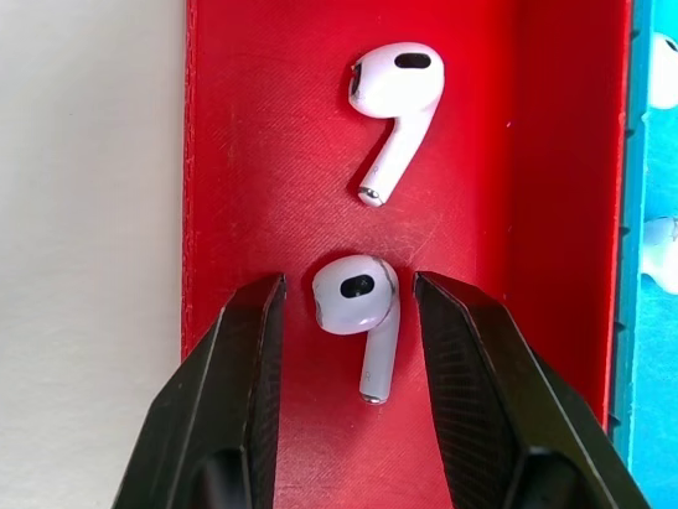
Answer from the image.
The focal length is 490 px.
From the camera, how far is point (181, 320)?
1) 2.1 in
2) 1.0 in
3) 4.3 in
3) 4.3 in
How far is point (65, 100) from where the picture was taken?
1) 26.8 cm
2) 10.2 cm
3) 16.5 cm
2) 10.2 cm
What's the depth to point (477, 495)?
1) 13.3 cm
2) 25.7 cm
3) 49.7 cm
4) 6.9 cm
4) 6.9 cm
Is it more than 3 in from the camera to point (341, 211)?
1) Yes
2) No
1) Yes
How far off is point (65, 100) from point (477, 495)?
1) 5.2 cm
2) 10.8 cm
2) 10.8 cm
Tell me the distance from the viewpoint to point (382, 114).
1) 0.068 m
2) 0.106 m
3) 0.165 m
2) 0.106 m
